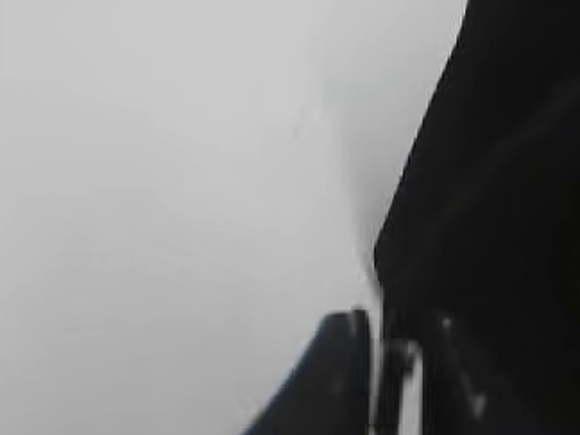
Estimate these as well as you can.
The distance from the camera to point 253,276 is thirty-five centimetres.
The distance from the camera to point 122,319 is thirty-five centimetres.
The distance from the camera to point 376,226 is thirty-six centimetres.
The distance from the camera to point 27,151 is forty centimetres.
The distance from the camera to point 240,348 is thirty-four centimetres.
The distance from the camera to point 61,344 is thirty-four centimetres.
From the viewpoint of this photo, point 42,412 is thirty-three centimetres away.
